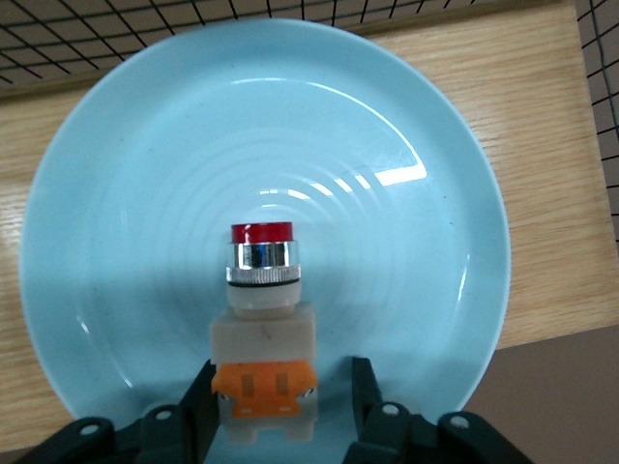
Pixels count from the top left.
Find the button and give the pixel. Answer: (262, 280)
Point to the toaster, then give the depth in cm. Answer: not in the image
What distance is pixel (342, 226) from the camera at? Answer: roughly 16.5 centimetres
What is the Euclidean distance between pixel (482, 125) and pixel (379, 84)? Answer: roughly 5.7 centimetres
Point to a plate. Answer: (127, 193)
